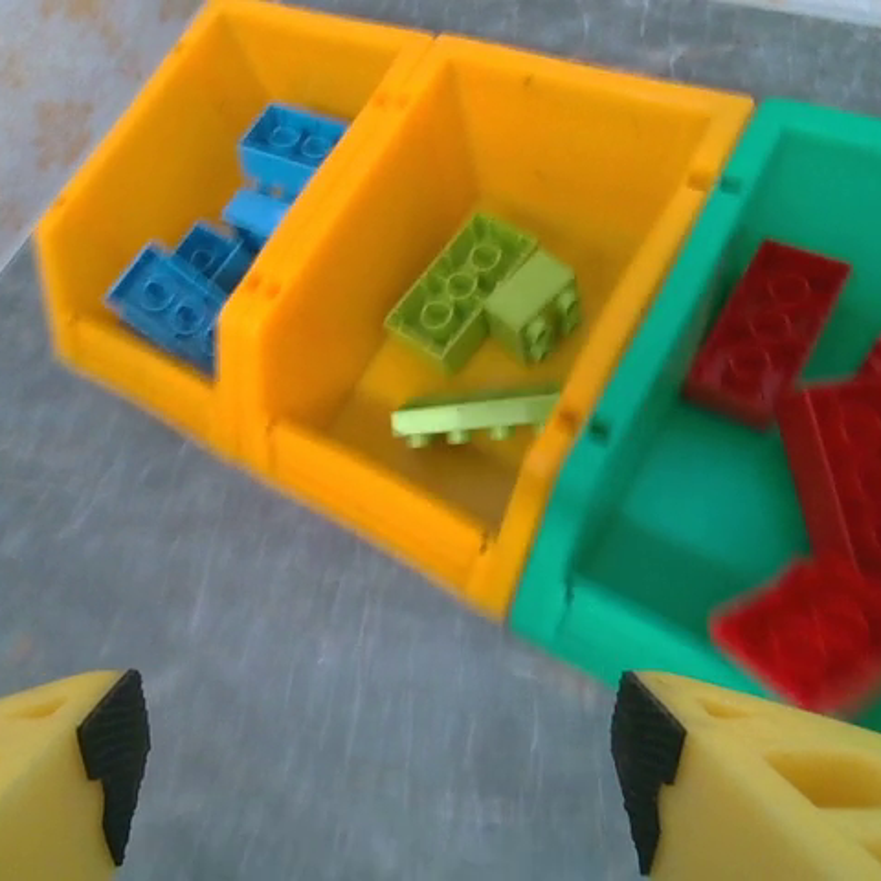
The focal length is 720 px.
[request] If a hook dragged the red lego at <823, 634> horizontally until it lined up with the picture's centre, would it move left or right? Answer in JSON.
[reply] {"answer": "left"}
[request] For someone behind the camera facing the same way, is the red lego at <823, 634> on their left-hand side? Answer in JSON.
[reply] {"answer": "no"}
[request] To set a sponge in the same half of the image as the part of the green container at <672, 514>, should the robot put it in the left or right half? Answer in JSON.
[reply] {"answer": "right"}
